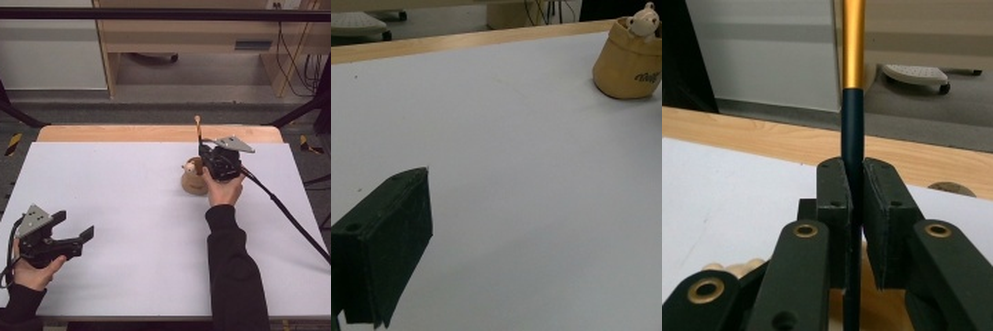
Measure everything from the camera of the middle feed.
The real-world distance between point [340, 73] and the tan pouch-shaped holder at [634, 62] is approximately 336 mm.
Comparing point [425, 270] and point [633, 61], the smaller distance from the camera belongs to point [425, 270].
Along the camera's viewing axis, the tan pouch-shaped holder at [634, 62] is 327 mm out.
The distance from the camera to point [408, 72] is 369 mm.
Point [340, 73] is at a depth of 354 mm.
The 3D distance between point [633, 61] and point [530, 68] comes to 134 mm.
Along the camera's viewing axis, point [404, 48] is 451 mm out.
As far as I can tell, point [530, 68] is 403 mm from the camera.
